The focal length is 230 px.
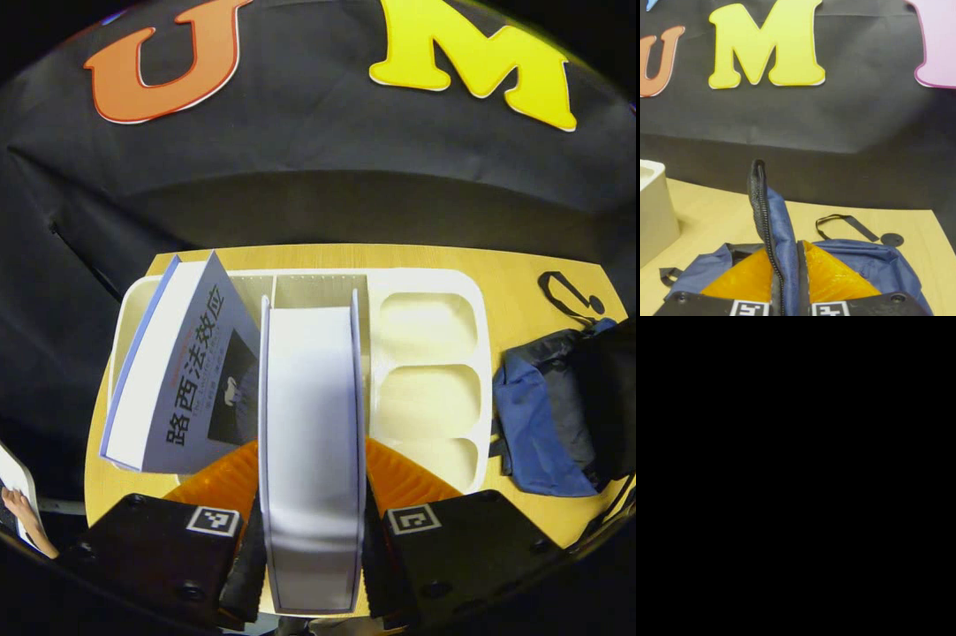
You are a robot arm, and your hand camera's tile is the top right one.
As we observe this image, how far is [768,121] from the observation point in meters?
0.563

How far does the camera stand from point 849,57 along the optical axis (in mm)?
456

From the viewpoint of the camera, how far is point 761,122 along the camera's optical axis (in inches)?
22.42

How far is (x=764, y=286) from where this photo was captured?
8.8 centimetres

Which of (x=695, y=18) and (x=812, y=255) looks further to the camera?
(x=695, y=18)

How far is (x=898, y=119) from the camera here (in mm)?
452

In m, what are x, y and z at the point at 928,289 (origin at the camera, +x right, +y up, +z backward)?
(0.235, -0.274, -0.279)

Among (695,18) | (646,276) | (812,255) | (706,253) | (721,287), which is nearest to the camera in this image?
(721,287)

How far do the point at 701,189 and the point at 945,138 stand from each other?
71.9 centimetres

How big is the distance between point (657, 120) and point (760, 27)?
514mm

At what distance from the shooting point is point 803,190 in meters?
0.600

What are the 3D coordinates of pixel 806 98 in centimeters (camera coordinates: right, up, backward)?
(2.2, 16.3, -51.8)

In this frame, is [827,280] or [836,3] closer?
[827,280]

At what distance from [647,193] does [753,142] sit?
1.040 ft

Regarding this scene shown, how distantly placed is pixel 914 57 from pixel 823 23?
0.239m

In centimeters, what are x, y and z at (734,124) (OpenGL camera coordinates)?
(-17.8, 10.5, -59.7)

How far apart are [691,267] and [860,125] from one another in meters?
0.474

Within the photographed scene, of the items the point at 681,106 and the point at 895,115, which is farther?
the point at 681,106

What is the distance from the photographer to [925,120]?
1.418ft

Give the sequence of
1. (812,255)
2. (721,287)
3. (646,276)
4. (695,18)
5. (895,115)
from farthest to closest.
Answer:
1. (695,18)
2. (895,115)
3. (646,276)
4. (812,255)
5. (721,287)

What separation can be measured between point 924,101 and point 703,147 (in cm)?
62.4

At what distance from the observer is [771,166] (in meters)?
0.593

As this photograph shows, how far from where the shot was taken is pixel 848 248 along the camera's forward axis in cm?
34.7
